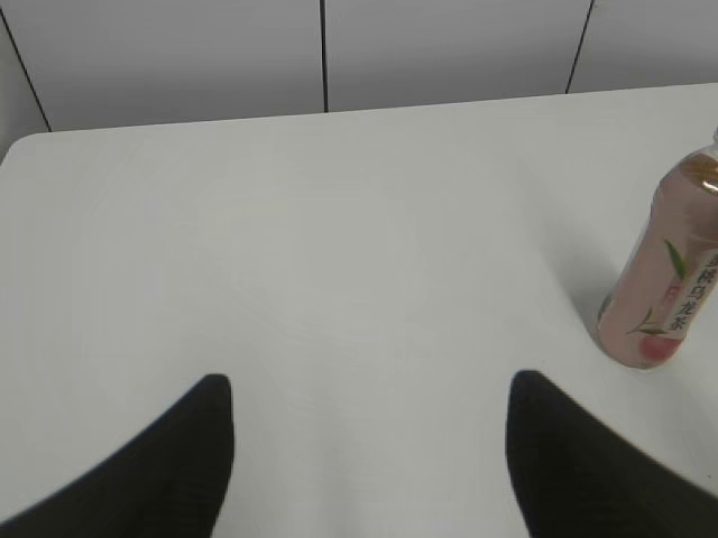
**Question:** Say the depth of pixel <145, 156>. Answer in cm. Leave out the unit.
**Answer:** 51.6

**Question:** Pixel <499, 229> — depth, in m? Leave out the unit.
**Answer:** 0.445

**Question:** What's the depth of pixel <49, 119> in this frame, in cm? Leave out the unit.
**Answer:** 60.8

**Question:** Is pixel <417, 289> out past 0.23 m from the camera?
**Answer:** Yes

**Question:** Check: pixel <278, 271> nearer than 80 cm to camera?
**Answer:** Yes

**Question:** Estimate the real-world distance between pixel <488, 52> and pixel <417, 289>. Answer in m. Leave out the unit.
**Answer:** 0.357

